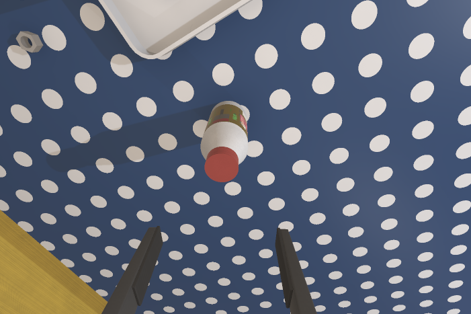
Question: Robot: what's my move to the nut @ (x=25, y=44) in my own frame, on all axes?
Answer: 235 millimetres to the left, 97 millimetres up, 192 millimetres forward

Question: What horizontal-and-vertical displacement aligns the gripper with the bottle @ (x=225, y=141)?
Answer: 0 millimetres to the right, 19 millimetres up

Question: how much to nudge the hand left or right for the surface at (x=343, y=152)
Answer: 164 millimetres to the right

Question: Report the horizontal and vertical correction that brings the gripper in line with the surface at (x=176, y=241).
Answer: 101 millimetres to the left, 236 millimetres down

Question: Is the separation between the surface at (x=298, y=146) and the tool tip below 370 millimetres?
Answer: Yes

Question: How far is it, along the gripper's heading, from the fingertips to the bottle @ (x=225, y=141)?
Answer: 94 millimetres

